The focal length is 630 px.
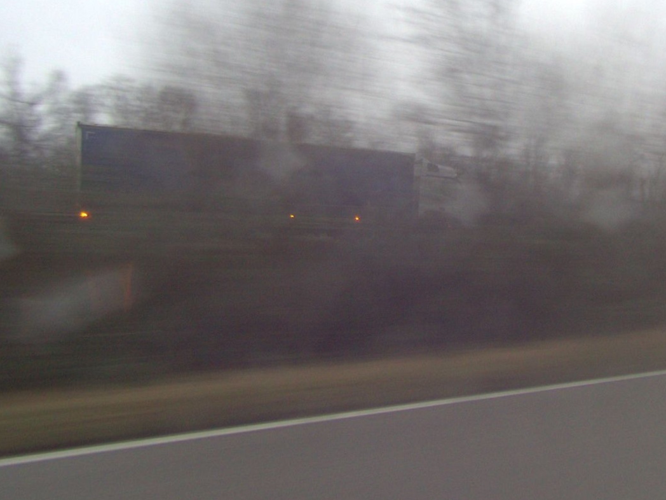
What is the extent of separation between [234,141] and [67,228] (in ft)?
9.58

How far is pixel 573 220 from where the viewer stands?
43.4ft

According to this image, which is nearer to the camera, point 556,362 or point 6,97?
point 556,362

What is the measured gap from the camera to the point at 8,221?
29.4ft

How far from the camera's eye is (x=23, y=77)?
73.9 feet

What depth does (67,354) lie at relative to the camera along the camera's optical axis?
8446 millimetres

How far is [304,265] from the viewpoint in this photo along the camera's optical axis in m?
9.50

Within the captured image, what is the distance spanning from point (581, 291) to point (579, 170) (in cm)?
316

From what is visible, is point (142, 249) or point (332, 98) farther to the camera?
point (332, 98)

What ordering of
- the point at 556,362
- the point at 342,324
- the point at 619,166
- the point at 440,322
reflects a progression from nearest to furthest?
the point at 556,362 < the point at 440,322 < the point at 342,324 < the point at 619,166

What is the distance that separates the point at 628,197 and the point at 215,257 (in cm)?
913

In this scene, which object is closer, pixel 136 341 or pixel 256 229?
pixel 136 341

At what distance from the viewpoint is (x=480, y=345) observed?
906 cm

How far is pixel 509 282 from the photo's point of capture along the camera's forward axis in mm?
11328

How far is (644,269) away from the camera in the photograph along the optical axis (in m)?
12.4

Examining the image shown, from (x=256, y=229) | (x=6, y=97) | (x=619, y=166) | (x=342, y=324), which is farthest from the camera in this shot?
(x=6, y=97)

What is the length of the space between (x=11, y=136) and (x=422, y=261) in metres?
18.0

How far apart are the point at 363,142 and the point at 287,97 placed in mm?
1839

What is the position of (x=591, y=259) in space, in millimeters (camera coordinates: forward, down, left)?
(11770, 174, -5080)

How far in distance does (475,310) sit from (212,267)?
14.3 feet

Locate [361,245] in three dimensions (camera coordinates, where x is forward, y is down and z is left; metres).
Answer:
(10.40, -0.07, -0.50)

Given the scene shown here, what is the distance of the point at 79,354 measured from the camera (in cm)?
814

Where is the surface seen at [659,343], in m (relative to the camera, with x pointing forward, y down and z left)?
(8.27, 1.27, -4.57)
